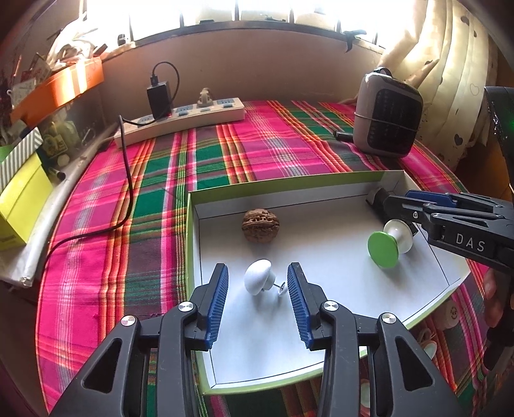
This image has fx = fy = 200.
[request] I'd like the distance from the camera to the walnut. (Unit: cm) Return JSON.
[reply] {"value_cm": 14.9}
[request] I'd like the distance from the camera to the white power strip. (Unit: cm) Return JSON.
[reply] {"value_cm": 30.8}
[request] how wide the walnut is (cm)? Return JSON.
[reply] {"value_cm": 2.8}
